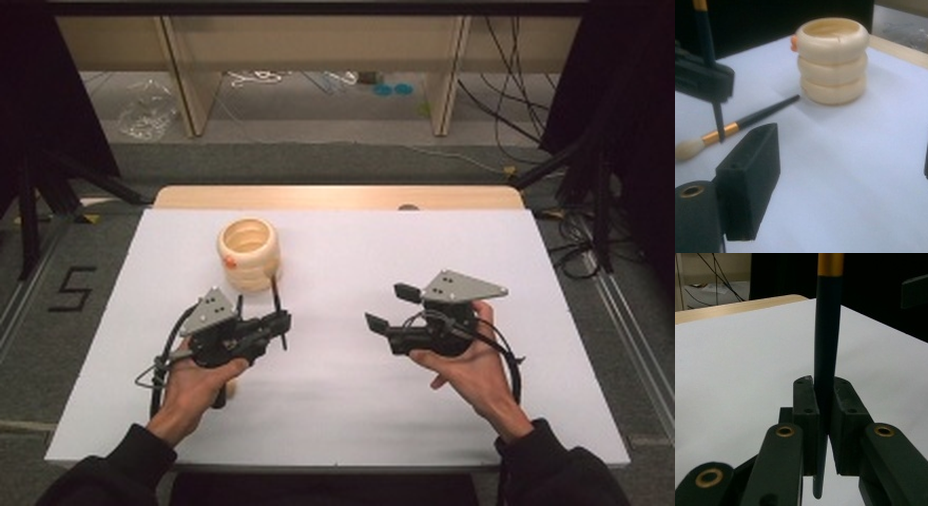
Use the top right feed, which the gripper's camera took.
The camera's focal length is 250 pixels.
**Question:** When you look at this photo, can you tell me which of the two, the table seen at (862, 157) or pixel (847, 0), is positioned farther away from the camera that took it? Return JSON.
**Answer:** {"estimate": "pixel (847, 0)"}

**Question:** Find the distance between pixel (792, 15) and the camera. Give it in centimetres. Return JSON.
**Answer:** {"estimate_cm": 88.5}

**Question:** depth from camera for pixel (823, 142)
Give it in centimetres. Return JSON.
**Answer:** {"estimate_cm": 30.5}

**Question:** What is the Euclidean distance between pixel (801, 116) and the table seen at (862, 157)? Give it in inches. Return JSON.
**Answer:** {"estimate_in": 4.4}

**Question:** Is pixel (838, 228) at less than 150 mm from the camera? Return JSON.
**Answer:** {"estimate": false}

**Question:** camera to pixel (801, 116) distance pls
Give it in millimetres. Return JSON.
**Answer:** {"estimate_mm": 350}

